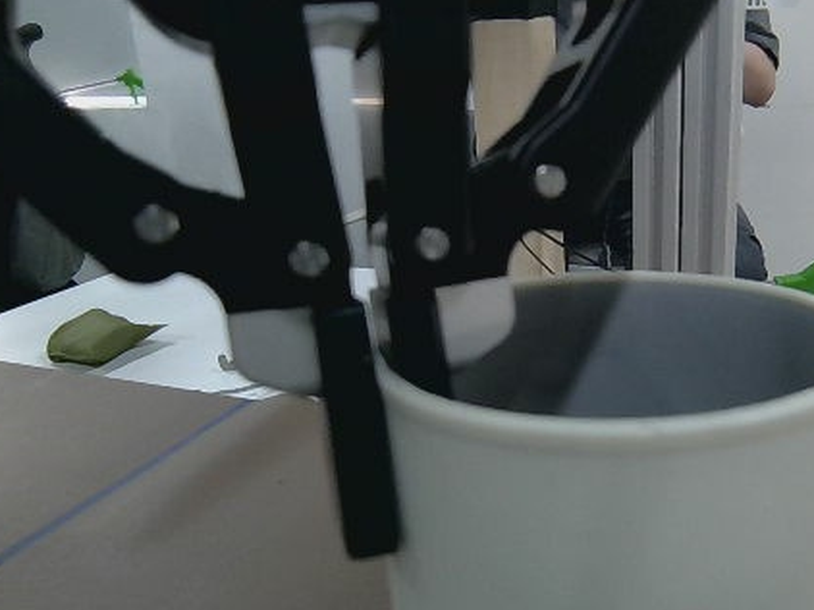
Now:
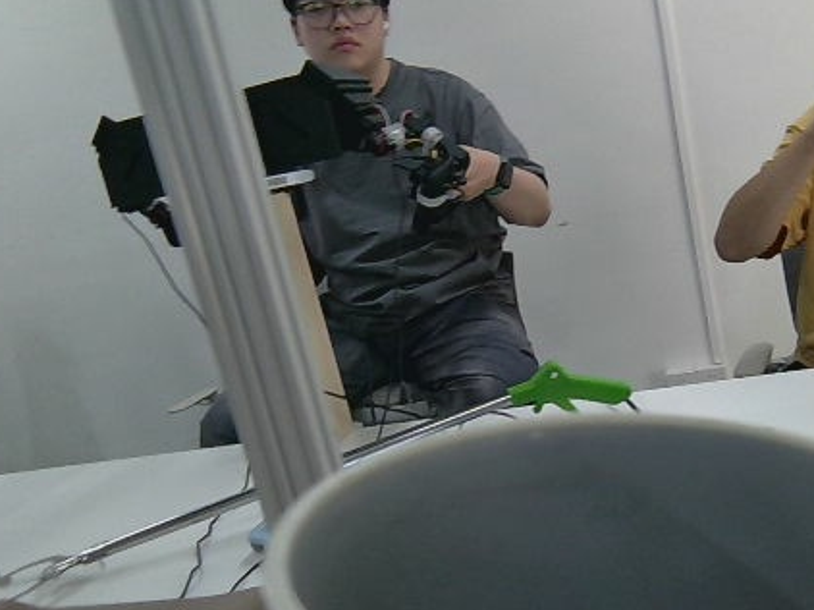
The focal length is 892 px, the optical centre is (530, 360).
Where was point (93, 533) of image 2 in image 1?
hidden
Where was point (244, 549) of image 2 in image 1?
hidden
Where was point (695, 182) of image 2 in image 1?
out of view
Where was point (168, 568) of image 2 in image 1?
hidden
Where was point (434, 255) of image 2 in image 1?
hidden
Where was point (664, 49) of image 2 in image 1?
out of view
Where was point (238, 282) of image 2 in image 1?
[690, 112]
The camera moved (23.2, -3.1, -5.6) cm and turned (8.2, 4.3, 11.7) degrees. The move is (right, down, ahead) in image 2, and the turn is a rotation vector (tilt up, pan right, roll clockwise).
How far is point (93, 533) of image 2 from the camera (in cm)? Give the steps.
Match in image 1: hidden, so can't triangulate
Depth ≈ 123.9 cm
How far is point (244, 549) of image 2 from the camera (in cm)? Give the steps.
Match in image 1: hidden, so can't triangulate
Depth ≈ 107.8 cm
